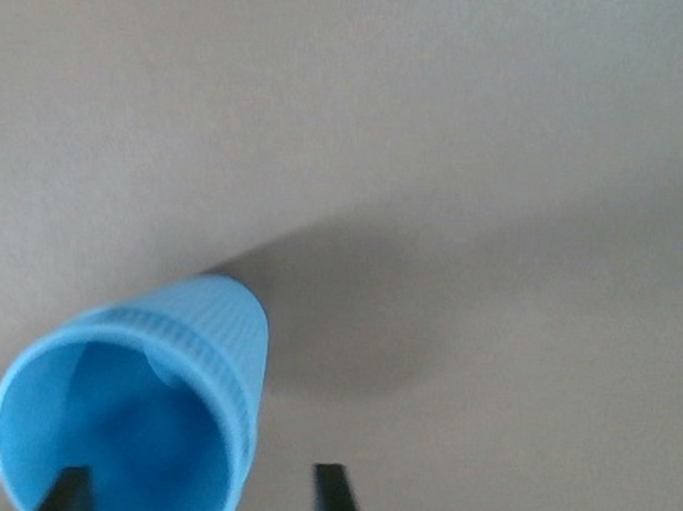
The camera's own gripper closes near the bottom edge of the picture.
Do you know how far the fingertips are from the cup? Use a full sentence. The Euclidean distance from the gripper fingertips to the cup is 106 mm.
